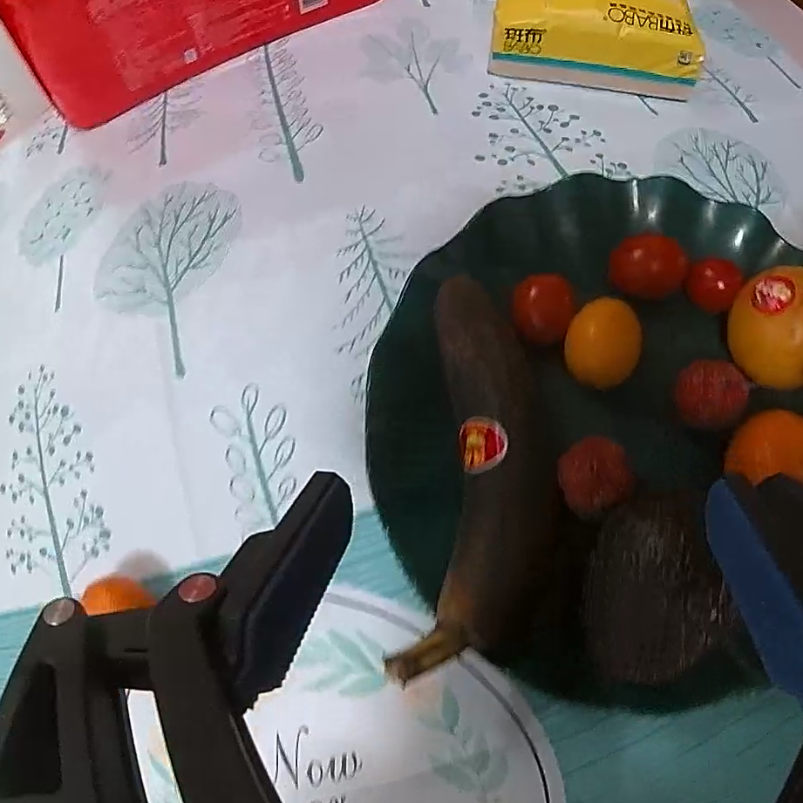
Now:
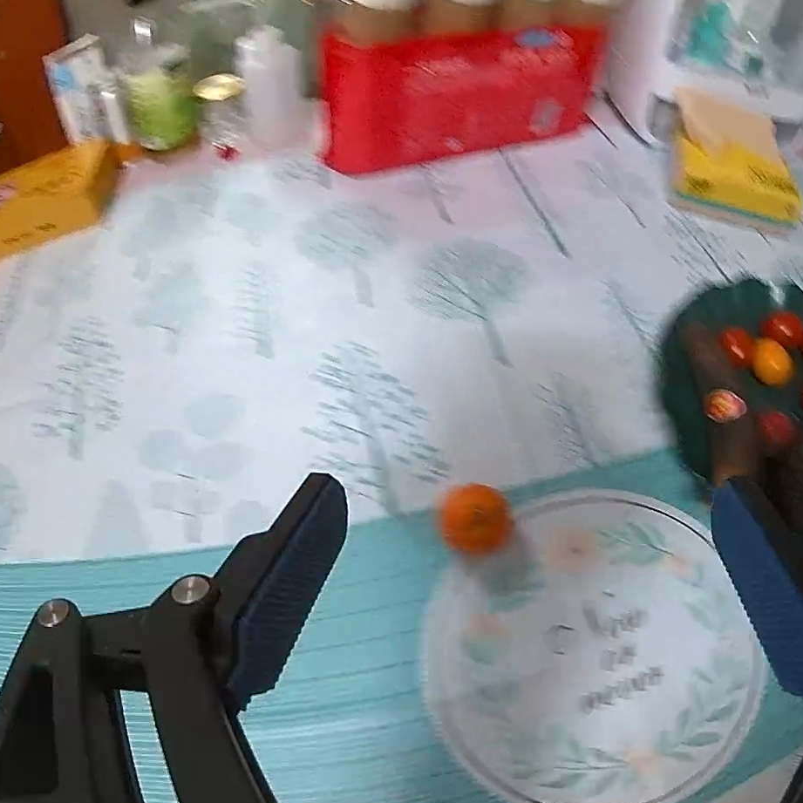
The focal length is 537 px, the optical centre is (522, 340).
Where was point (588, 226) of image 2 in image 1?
[349, 127]
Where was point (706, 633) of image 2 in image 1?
[460, 792]
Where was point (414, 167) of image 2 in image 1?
[153, 98]
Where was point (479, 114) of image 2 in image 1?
[205, 11]
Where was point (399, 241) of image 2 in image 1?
[105, 208]
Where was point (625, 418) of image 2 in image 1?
[343, 453]
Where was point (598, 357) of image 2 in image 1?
[311, 347]
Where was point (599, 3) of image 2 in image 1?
out of view
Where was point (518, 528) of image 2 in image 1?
hidden
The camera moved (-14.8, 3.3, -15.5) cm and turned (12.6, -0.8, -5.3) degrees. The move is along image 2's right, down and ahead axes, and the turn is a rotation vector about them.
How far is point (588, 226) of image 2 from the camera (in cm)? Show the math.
In image 1: (349, 127)
Lens distortion: too large to triangulate
Estimated depth ≈ 46.7 cm
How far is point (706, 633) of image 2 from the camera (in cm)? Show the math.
In image 1: (460, 792)
Lens distortion: too large to triangulate
Estimated depth ≈ 26.8 cm
